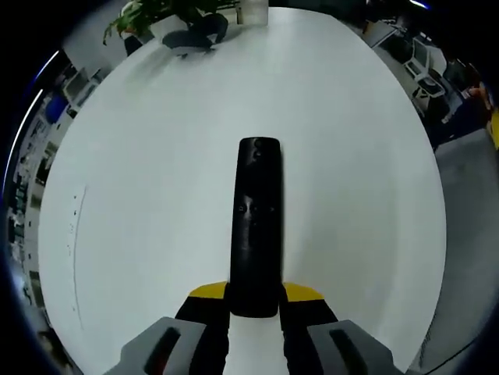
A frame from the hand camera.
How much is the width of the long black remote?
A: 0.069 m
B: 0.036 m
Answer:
B
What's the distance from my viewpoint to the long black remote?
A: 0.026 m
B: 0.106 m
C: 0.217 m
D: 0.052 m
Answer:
B
